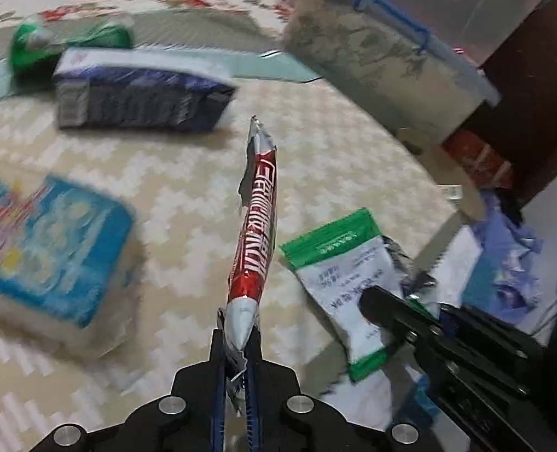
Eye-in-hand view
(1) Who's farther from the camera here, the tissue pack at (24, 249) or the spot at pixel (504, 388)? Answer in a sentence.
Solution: Between the tissue pack at (24, 249) and the spot at pixel (504, 388), the greater distance from the camera belongs to the spot at pixel (504, 388).
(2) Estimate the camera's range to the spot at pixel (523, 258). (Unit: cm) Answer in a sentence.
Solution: The spot at pixel (523, 258) appears at a camera distance of 82.6 cm.
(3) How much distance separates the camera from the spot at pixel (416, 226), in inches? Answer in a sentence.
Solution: Seen from the camera, the spot at pixel (416, 226) lies at a depth of 12.8 in.
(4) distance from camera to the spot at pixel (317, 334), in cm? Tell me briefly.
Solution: The spot at pixel (317, 334) sits 17.8 cm from the camera.
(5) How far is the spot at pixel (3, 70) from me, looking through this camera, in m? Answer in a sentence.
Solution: The z-distance from the camera to the spot at pixel (3, 70) is 0.201 m.
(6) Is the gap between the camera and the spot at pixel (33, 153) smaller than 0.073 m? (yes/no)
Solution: No
